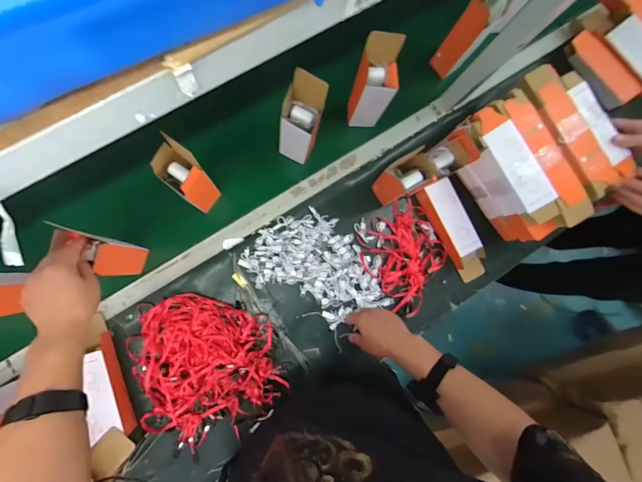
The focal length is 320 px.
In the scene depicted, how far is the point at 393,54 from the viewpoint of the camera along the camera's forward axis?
589mm

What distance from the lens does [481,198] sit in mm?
757

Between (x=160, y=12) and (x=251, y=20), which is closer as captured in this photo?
(x=160, y=12)

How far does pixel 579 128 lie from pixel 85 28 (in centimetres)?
81.7

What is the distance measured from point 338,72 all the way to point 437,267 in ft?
1.69

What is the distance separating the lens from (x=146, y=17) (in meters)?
0.15

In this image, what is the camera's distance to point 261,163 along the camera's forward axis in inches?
32.88

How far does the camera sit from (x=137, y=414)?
0.68 m

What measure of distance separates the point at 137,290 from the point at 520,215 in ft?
2.71

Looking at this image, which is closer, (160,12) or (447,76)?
(160,12)

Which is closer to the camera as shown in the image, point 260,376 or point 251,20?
point 251,20

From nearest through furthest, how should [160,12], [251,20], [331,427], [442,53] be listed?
1. [160,12]
2. [251,20]
3. [331,427]
4. [442,53]

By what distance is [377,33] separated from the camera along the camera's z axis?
1.810 ft

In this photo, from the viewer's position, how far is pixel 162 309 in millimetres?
682

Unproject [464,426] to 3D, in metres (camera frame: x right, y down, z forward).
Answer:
(0.204, 0.264, 0.455)

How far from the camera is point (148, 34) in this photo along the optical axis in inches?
6.44

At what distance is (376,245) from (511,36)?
47.2 centimetres

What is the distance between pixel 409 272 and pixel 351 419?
389mm

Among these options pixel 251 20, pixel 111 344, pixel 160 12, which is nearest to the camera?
pixel 160 12

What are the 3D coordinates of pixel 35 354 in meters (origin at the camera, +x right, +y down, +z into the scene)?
(-0.356, 0.142, 0.400)

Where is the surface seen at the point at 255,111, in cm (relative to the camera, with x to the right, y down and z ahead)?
(-16.0, -31.7, 78.4)

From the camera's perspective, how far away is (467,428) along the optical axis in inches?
17.80

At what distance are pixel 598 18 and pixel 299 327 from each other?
3.709ft
